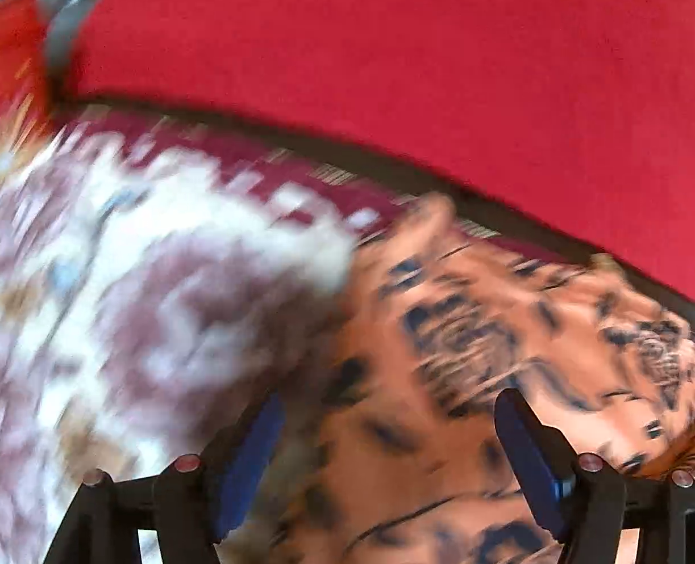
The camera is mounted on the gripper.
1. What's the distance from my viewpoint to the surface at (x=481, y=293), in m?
0.193
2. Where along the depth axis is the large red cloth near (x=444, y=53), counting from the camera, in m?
0.265
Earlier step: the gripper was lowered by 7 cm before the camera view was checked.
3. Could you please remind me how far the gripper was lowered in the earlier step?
7 cm
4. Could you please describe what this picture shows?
A gripper with two blue-padded fingers is open above a white floral cloth and an orange cloth with dark flower patterns, with a bright red surface behind them.
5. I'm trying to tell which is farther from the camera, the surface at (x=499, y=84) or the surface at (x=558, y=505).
surface at (x=499, y=84)
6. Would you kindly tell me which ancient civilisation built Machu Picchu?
The Inca
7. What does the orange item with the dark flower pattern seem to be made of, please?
Fabric
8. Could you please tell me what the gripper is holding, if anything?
Nothing that I can see
